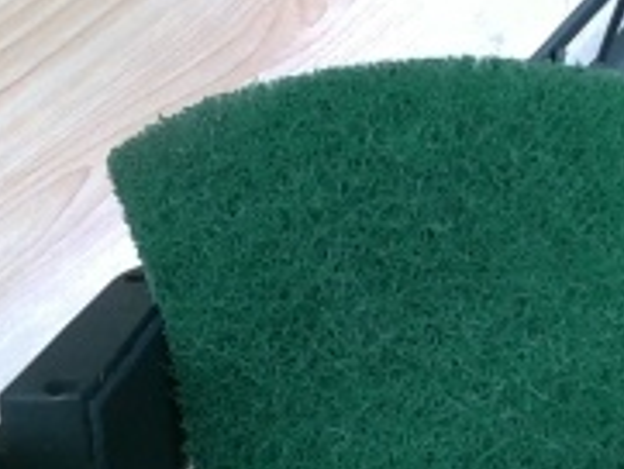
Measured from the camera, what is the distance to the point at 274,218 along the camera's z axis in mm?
72

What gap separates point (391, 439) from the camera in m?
0.072

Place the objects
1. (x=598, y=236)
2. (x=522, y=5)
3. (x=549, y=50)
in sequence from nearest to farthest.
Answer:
(x=598, y=236), (x=549, y=50), (x=522, y=5)

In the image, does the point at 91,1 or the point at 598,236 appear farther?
the point at 91,1

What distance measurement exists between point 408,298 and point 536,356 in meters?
0.014

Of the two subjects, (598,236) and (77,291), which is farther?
(77,291)

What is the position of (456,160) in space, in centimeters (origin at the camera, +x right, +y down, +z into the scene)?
(1.4, -0.7, 6.9)

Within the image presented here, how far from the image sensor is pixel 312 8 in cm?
29.3

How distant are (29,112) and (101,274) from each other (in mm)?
73

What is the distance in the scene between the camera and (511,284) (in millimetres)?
70

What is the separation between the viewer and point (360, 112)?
7.0 cm

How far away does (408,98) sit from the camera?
6.9 cm

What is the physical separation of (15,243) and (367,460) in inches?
9.82

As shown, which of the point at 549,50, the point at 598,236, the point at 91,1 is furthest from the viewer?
the point at 91,1

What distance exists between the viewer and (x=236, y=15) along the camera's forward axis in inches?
11.73

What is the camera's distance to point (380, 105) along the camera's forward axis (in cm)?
7.0

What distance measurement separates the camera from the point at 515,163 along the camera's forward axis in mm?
69

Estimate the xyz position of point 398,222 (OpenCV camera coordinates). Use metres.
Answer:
(0.008, -0.001, 0.070)

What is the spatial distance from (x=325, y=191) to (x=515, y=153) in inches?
0.71

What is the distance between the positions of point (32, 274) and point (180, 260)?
0.232 metres

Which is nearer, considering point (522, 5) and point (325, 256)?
point (325, 256)

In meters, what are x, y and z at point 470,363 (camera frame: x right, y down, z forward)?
(0.015, 0.012, 0.071)

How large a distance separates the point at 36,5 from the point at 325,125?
11.02 inches
